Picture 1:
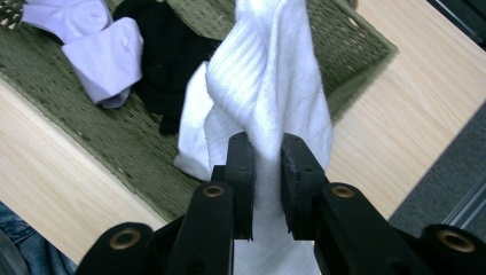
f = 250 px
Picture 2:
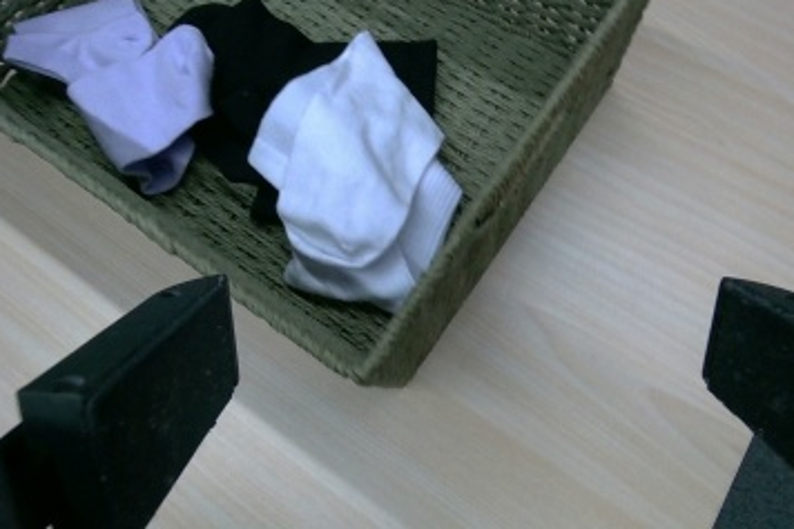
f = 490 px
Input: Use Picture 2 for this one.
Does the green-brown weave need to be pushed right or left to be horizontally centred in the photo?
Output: left
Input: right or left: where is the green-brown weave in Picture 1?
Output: left
